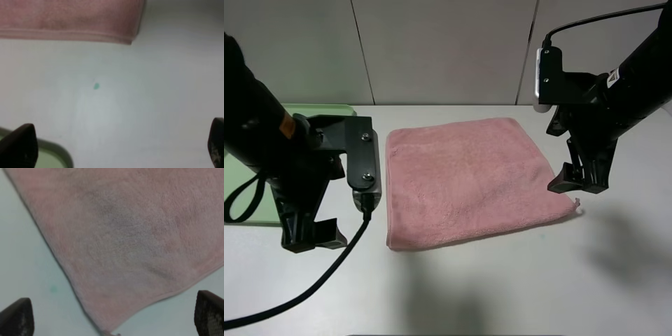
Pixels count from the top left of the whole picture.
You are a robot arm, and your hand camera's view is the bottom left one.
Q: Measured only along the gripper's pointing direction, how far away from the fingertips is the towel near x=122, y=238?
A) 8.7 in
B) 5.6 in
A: B
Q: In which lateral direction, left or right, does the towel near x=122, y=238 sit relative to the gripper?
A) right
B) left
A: A
